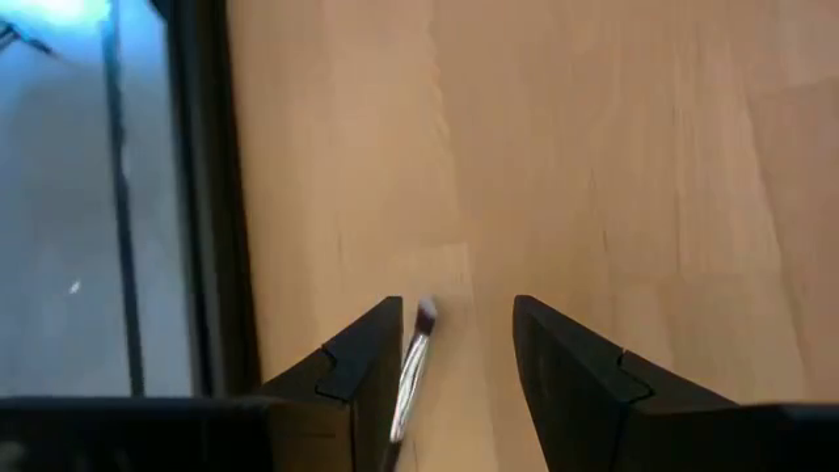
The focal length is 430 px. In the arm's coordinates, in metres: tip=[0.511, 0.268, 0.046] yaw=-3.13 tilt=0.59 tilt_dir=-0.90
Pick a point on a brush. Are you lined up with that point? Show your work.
Brush: pixel (426, 310)
Going straight down, the gripper lands at: (509, 303)
Error right in the picture: about -0.035 m
Error up in the picture: about -0.004 m
Picture right, in the arm's axes = (cos(yaw), sin(yaw)) = (cos(-3.13), sin(-3.13)) = (-1.000, -0.012)
Picture up, in the arm's axes = (-sin(yaw), cos(yaw)) = (0.012, -1.000)
Move = error right * picture right + error up * picture up = -0.035 * (-1.000, -0.012) + (-0.004) * (0.012, -1.000) = (0.035, 0.004) m
Target = tip + move = (0.511, 0.268) + (0.035, 0.004) = (0.546, 0.272) m
Length of the move = sqrt(0.035^2 + 0.004^2) = 0.035 m
Lined up (within 0.02 m)? 0.035 >= 0.02, so no
